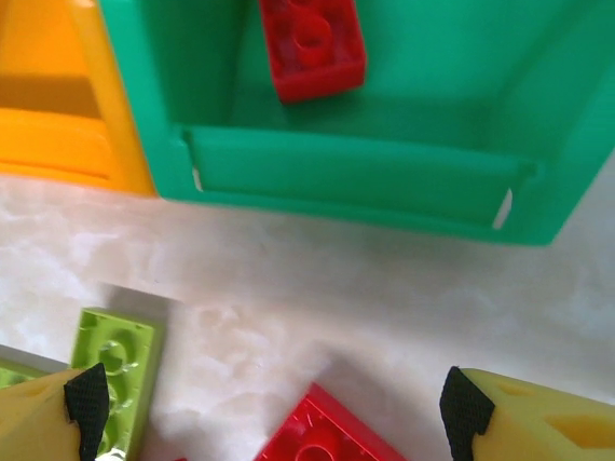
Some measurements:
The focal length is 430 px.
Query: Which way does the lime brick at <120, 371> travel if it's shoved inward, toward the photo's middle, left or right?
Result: right
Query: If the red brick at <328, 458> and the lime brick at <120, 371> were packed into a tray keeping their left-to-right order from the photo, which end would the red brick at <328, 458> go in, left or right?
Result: right
